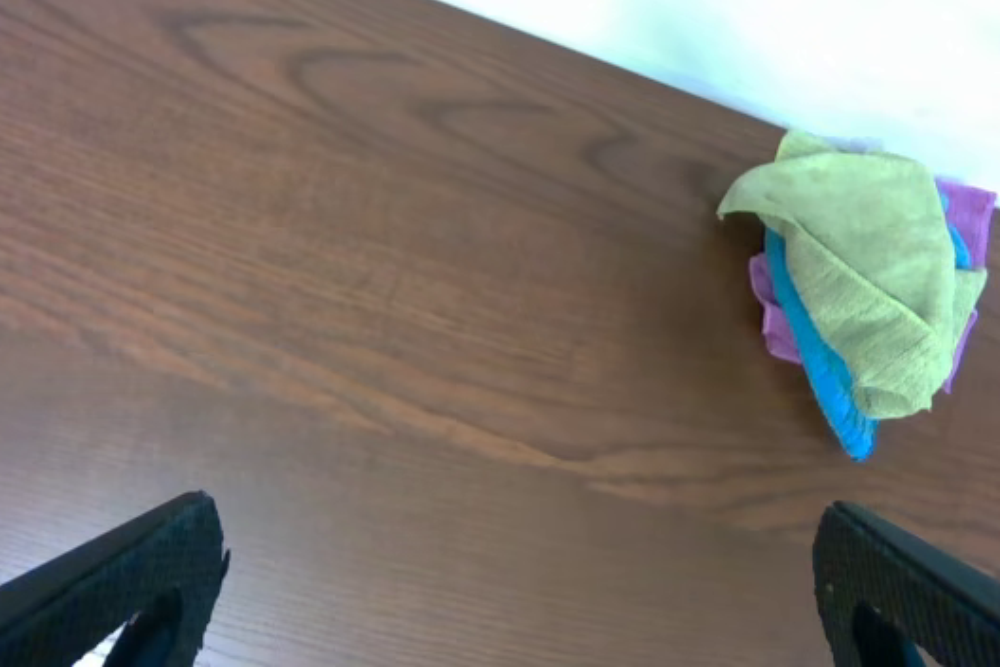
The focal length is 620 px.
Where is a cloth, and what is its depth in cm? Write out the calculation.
Location: (847, 203)
Endpoints: (785, 138), (950, 369)
Span in the image = √((950 - 785)² + (369 - 138)²) = 284 px
Real span ≈ 23.4 cm
Depth = focal length · real span / span in the image = 620 · 23.4 / 284 = 51.1 cm
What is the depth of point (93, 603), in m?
0.068
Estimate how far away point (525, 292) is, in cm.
46.1
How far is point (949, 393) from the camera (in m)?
0.518
